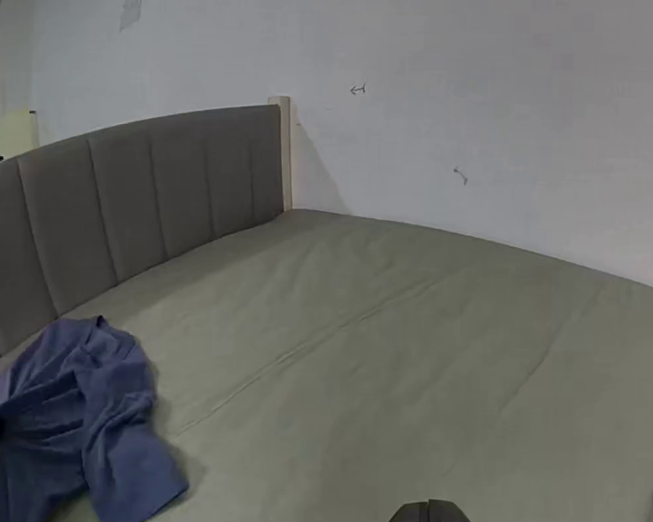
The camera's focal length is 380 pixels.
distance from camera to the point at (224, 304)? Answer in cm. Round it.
The camera is 69 cm from the point at (224, 304).

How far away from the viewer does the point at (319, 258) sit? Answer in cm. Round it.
It's about 86 cm away.

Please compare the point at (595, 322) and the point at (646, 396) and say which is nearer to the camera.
The point at (646, 396).

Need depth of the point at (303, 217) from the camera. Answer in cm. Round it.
Depth: 121 cm.

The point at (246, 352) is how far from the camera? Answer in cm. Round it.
I'd estimate 54 cm.

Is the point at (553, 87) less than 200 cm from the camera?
yes

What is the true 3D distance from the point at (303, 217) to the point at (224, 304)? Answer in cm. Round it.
~58 cm

